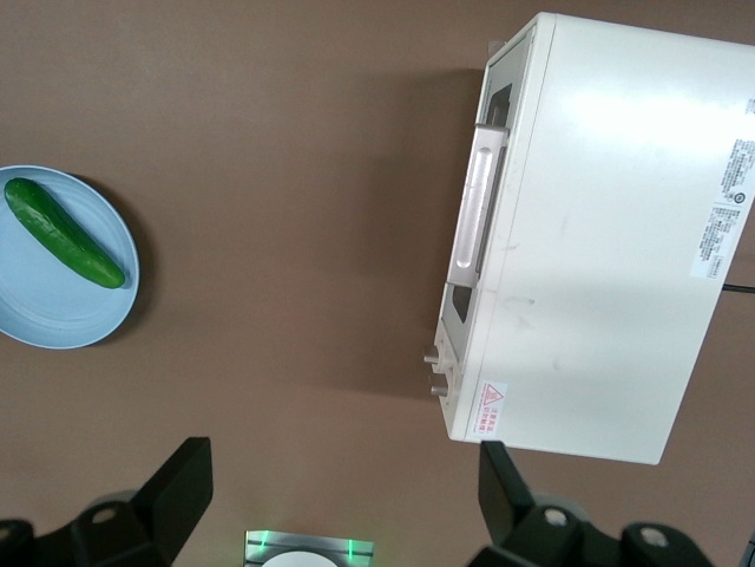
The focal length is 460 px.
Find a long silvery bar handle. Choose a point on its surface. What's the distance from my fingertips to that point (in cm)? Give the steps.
Where the fingertips would meet: pixel (354, 440), depth: about 15.5 cm
Long silvery bar handle: pixel (488, 142), depth: about 36.2 cm
Forward = object depth - fingertip depth = 36.2 - 15.5 = 20.7 cm
Right of the fingertips: about 9.4 cm
Down from the fingertips: about -16.6 cm
Distance = sqrt(forward^2 + right^2 + down^2) = sqrt(20.7^2 + 9.4^2 + (-16.6)^2) = 28.1 cm
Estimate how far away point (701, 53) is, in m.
0.330
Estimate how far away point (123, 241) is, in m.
0.553
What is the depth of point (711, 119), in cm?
34.2
